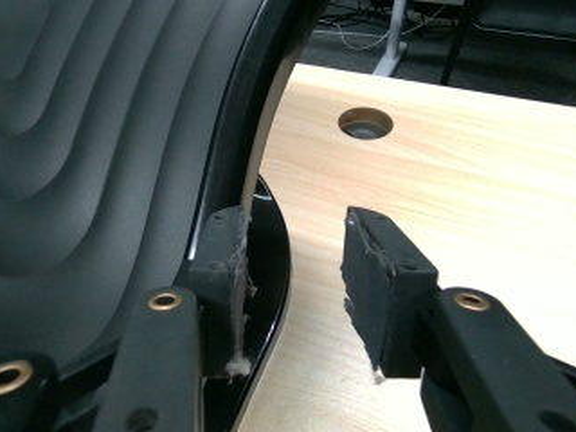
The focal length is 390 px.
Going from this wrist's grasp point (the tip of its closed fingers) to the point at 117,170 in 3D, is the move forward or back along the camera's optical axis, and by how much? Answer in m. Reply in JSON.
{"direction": "forward", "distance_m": 0.021}

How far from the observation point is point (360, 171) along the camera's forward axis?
32.4cm

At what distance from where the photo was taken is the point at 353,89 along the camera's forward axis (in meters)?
0.405

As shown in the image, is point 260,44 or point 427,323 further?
point 260,44

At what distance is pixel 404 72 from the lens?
5.214 ft

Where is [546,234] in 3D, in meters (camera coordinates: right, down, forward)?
(0.177, 0.013, 0.279)

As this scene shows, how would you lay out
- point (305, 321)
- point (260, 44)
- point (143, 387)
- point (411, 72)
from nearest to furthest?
point (143, 387) → point (260, 44) → point (305, 321) → point (411, 72)

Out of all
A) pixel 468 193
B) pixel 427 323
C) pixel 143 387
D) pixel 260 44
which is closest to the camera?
pixel 143 387

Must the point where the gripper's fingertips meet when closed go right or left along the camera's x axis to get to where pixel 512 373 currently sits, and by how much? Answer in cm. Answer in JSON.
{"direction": "right", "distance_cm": 2.9}

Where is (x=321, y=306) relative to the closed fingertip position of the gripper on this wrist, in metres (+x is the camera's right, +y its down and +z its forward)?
(0.019, 0.050, 0.132)

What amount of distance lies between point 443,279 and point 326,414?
114mm

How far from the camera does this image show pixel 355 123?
1.253 ft

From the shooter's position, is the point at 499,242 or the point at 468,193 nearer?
the point at 499,242

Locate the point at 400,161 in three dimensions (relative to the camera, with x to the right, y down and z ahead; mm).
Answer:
(93, -46, 332)

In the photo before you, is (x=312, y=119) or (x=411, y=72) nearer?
(x=312, y=119)

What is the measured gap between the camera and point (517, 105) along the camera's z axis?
0.380m

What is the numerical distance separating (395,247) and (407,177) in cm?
24.9

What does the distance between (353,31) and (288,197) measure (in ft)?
5.832

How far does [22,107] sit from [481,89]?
1.630 metres

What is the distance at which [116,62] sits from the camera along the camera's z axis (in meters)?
0.150

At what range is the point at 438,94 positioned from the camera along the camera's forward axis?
0.394 m

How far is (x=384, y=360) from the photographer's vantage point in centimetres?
8.1

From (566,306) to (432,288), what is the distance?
22.1 cm

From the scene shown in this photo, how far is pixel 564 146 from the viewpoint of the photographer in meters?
0.339

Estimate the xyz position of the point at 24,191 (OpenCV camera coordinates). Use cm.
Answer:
(-10.4, -1.0, 14.7)

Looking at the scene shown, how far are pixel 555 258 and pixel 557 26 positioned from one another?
932mm

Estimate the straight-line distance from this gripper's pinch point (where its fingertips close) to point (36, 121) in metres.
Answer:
0.124
